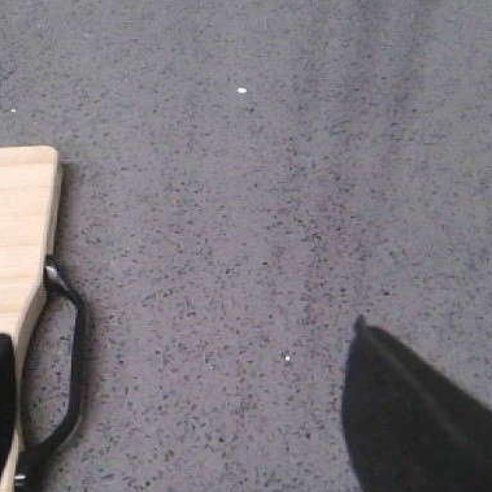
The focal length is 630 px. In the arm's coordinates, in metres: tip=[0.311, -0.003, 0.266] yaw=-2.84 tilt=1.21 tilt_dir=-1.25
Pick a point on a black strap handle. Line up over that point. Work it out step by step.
Black strap handle: pixel (78, 364)
Going straight down, the gripper lands: below the image
Error right in the image ≈ -0.057 m
Error up in the image ≈ 0.094 m
Image right, in the arm's axes = (cos(yaw), sin(yaw)) = (cos(-2.84), sin(-2.84)) = (-0.955, -0.297)
Image up, in the arm's axes = (-sin(yaw), cos(yaw)) = (0.297, -0.955)
Move = error right · image right + error up · image up = -0.057 · (-0.955, -0.297) + 0.094 · (0.297, -0.955) = (0.082, -0.073) m
New position = tip + move = (0.311, -0.003) + (0.082, -0.073) = (0.393, -0.076) m
Length of the move = √(0.082² + (-0.073)²) = 0.110 m
Lined up before moving (within 0.02 m)? 0.110 ≥ 0.02, so no
